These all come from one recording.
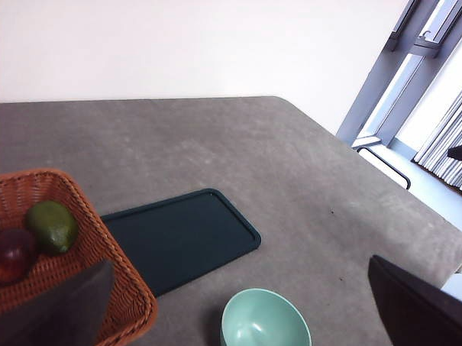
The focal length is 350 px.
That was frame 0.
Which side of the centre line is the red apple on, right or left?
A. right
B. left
B.
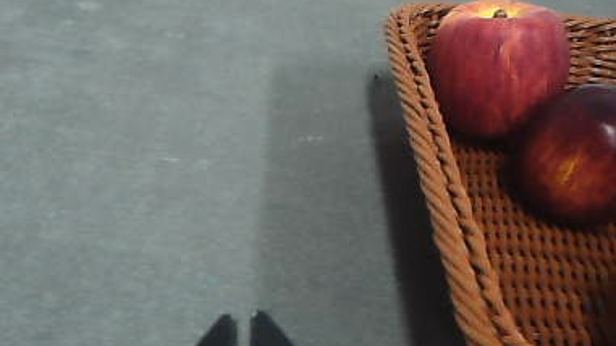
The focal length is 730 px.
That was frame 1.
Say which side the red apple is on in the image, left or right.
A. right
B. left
A.
